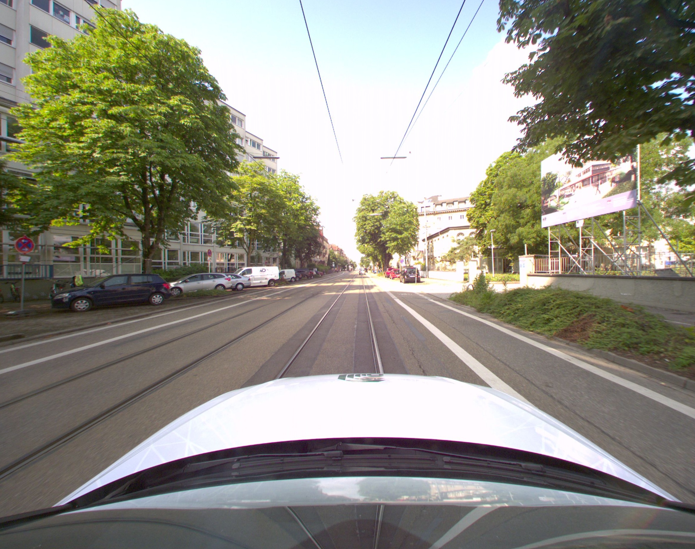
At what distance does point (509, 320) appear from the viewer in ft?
25.6

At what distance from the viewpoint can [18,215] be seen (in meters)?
11.2

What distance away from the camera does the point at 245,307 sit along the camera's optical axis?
11.8m

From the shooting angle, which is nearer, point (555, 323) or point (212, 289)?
point (555, 323)

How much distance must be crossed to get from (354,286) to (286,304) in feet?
38.1

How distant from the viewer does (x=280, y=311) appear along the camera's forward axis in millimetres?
10110

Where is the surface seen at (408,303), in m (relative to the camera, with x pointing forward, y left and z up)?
(12.07, -2.65, -1.23)

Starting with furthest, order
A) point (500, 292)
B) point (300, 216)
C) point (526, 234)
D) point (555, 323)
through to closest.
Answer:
point (300, 216), point (526, 234), point (500, 292), point (555, 323)

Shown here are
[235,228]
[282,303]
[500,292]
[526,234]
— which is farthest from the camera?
[235,228]

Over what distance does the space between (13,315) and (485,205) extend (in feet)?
137

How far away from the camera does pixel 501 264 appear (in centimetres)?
4090

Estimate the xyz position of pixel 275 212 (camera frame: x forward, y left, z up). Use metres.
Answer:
(33.06, 8.54, 7.26)

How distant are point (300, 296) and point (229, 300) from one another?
3630mm

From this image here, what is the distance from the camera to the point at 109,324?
896 cm

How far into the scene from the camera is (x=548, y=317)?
6.68m

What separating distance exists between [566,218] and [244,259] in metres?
41.8

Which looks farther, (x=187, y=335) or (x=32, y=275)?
(x=32, y=275)

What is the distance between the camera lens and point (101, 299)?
12.5 meters

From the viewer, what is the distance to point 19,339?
6979 mm

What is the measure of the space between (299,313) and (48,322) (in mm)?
7966

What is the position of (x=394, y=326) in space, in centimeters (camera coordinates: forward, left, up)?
(728, -124, -134)

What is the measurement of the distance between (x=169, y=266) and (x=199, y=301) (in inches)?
878

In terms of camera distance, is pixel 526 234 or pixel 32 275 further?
pixel 526 234
